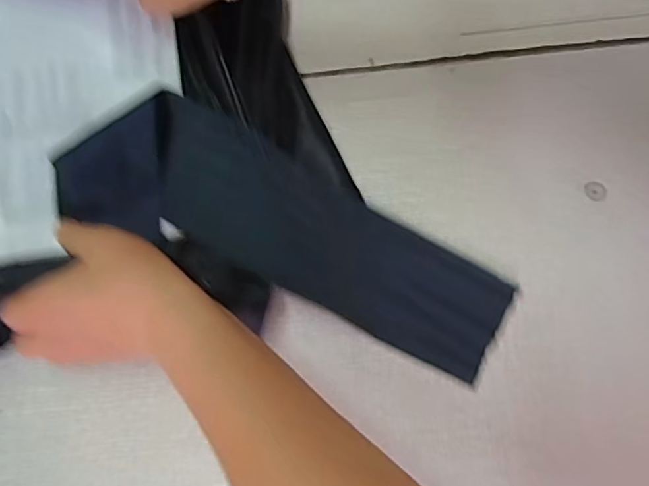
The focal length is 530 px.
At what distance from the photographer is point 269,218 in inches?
13.05

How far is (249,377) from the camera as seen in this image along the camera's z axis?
0.241 m

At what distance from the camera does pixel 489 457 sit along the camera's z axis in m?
0.324

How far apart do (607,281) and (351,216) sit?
0.564ft

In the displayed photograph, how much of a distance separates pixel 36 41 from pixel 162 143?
0.127m

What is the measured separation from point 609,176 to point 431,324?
162 mm

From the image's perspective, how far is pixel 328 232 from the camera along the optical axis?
339 millimetres

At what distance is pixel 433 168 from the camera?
1.209ft

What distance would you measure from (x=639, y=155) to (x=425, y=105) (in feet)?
0.493

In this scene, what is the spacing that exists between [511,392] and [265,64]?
0.277 m

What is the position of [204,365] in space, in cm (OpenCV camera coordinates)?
(-5.4, 5.6, 24.0)

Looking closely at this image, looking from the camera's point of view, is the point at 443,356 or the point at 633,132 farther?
the point at 633,132

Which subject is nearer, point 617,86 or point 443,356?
point 443,356

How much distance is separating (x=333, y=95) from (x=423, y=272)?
0.143 meters

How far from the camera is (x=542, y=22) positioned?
0.388 meters

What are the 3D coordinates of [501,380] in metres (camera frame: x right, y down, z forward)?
(0.112, 0.087, 0.332)

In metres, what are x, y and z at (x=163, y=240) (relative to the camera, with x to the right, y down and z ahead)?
(-0.102, -0.002, 0.331)

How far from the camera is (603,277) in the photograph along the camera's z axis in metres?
0.344

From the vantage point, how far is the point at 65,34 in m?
0.372

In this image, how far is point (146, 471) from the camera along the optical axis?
0.326 m

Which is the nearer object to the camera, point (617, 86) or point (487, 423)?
point (487, 423)
